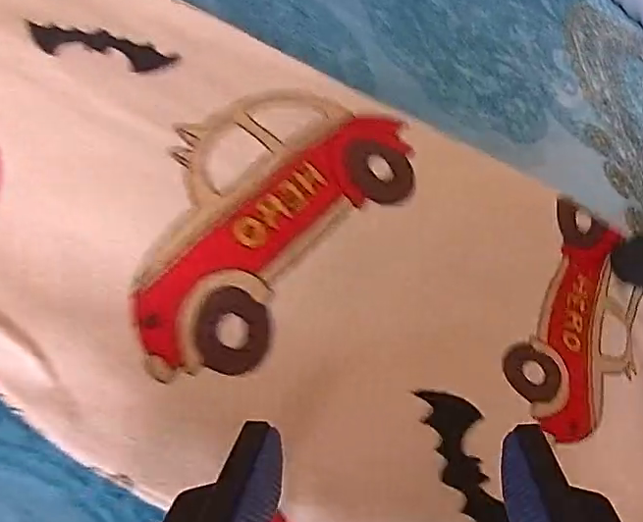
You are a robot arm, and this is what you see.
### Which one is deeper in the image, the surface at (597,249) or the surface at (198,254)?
The surface at (597,249).

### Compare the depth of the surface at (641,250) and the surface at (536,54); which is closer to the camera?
The surface at (641,250).

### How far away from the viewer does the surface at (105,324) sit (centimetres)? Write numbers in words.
Thirteen centimetres.

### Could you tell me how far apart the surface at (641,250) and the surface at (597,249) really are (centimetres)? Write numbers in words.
Two centimetres.

